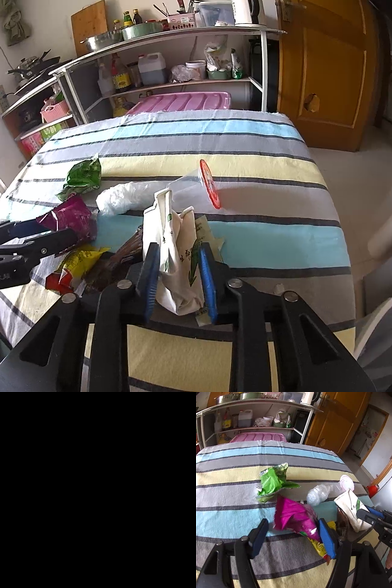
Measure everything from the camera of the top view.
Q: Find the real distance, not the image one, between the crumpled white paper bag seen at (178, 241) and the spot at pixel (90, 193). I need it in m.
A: They're about 0.156 metres apart.
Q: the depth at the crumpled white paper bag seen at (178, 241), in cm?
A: It's roughly 12.0 centimetres from the lens.
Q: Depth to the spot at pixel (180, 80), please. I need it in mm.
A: That's 965 millimetres.
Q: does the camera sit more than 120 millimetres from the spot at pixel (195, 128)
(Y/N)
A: Y
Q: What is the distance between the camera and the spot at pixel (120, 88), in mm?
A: Maybe 996 millimetres.
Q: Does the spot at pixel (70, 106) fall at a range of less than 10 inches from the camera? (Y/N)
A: N
